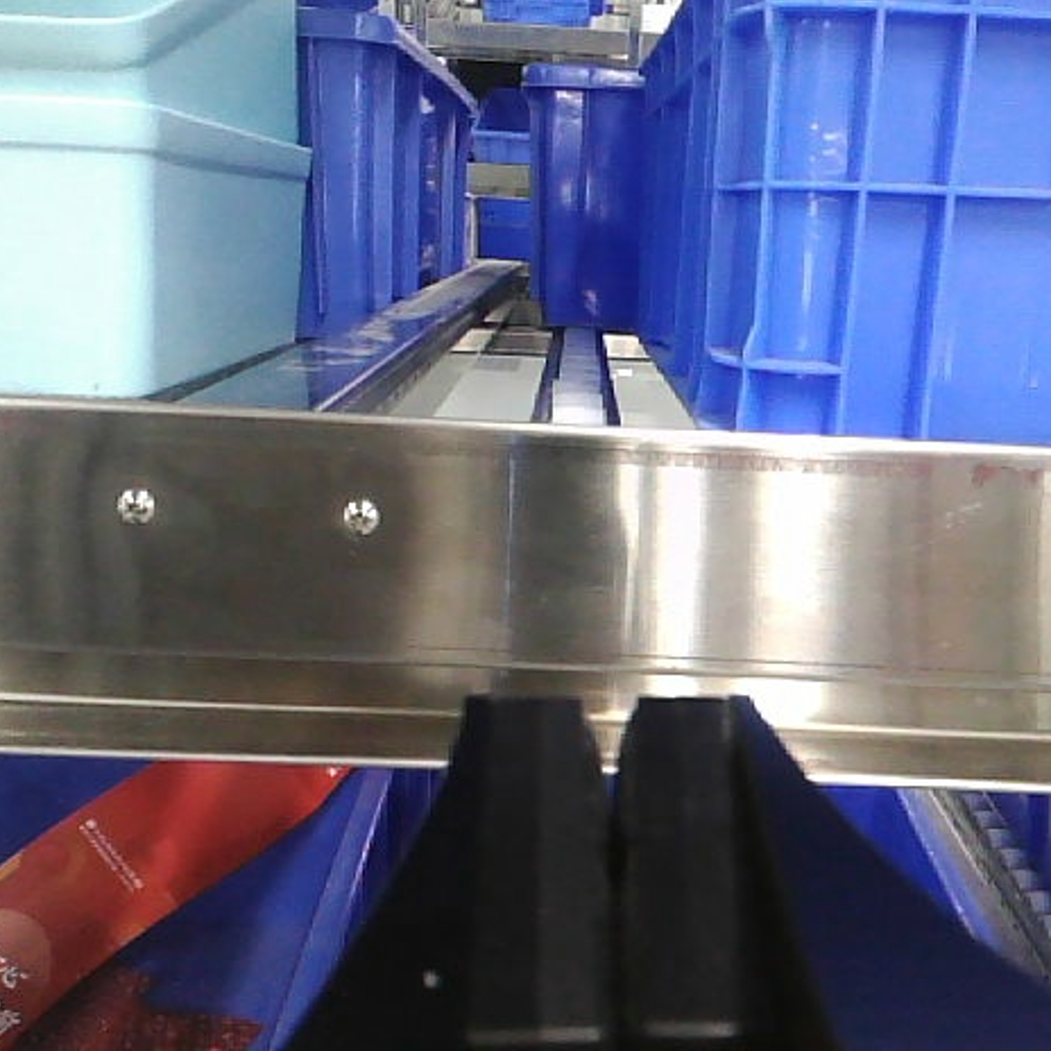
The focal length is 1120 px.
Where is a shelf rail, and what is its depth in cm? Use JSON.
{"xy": [603, 578], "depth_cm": 29.3}
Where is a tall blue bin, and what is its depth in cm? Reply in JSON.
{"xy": [988, 189], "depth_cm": 31.4}
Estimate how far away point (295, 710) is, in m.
0.302
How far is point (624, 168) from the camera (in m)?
0.777
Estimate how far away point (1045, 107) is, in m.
0.311
